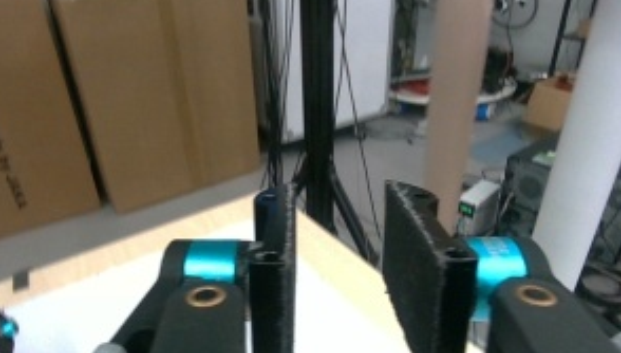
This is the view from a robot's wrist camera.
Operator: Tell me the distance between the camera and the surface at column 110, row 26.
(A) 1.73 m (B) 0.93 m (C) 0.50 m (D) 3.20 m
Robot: A
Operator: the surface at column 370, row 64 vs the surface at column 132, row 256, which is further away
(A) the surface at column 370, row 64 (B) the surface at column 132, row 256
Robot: A
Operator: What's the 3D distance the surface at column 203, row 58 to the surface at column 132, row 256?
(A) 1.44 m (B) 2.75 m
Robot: A
